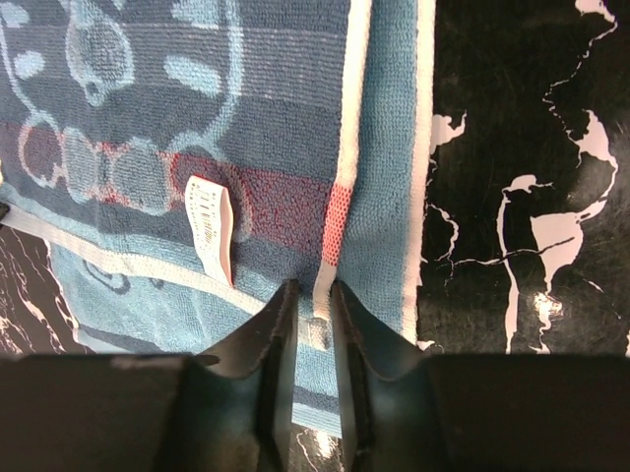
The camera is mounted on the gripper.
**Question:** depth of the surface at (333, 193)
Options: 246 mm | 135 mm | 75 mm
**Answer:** 135 mm

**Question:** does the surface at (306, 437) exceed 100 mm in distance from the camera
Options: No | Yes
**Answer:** Yes

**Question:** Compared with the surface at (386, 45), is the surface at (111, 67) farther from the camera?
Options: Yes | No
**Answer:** Yes

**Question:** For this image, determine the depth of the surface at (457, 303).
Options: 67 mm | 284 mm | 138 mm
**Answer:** 138 mm

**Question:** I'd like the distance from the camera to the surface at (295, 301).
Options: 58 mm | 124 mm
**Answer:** 124 mm

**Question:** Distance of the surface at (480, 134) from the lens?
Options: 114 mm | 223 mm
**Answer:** 114 mm

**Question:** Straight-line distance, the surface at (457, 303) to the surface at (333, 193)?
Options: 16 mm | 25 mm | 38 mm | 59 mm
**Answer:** 59 mm

